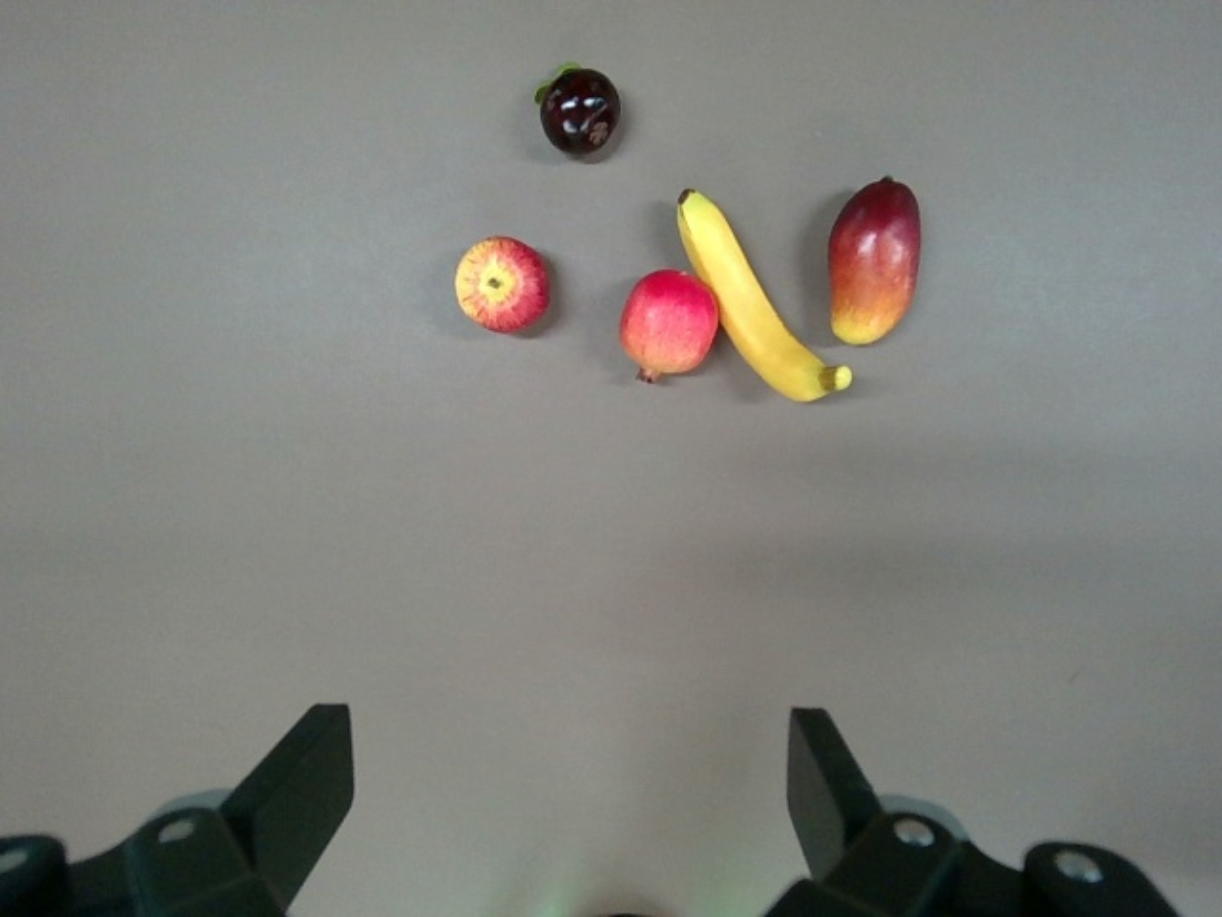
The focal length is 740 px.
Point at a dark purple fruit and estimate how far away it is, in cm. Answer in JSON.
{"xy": [579, 111], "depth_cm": 54.5}
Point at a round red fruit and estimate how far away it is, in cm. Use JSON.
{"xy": [669, 323], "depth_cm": 54.3}
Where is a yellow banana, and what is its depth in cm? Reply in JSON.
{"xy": [755, 297], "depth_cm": 57.1}
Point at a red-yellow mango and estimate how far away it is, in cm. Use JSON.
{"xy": [875, 260], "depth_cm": 54.3}
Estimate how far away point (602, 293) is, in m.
0.612
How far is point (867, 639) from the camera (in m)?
0.646
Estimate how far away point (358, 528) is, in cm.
65.4
